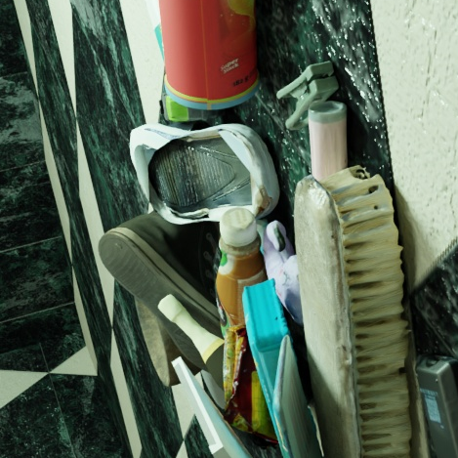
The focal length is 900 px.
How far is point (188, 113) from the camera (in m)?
0.86
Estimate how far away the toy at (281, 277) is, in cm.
76.8
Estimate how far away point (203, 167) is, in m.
0.87
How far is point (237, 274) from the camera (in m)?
0.82
